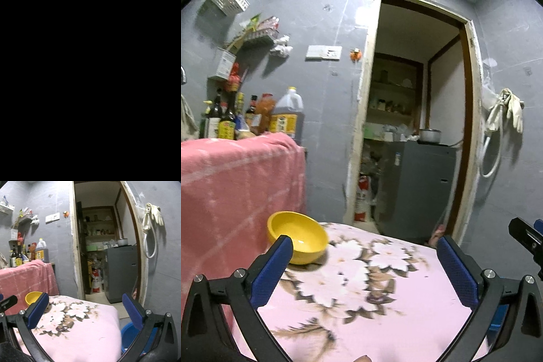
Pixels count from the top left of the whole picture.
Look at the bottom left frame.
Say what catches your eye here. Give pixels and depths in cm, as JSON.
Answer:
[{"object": "blue basin", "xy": [129, 335], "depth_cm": 34.8}]

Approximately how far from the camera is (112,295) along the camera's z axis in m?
1.240

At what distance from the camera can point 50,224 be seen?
0.742 metres

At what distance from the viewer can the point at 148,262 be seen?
2.466 feet

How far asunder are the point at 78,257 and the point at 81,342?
707mm

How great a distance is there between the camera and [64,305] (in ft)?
1.374

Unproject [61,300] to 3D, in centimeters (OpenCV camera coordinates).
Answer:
(-17.0, 17.2, 46.8)

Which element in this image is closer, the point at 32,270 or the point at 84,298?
the point at 32,270

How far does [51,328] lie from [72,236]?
76.3 centimetres

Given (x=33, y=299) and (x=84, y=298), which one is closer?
(x=33, y=299)

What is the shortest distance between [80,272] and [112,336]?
677mm

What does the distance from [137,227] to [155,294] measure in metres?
0.747

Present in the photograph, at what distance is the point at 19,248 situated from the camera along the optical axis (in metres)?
0.618

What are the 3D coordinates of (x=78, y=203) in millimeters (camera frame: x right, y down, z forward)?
(-231, -1483, 1399)

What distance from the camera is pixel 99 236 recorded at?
1.996 metres

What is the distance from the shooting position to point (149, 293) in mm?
801

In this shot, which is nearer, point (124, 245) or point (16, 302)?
point (16, 302)

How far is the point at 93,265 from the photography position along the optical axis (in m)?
1.766
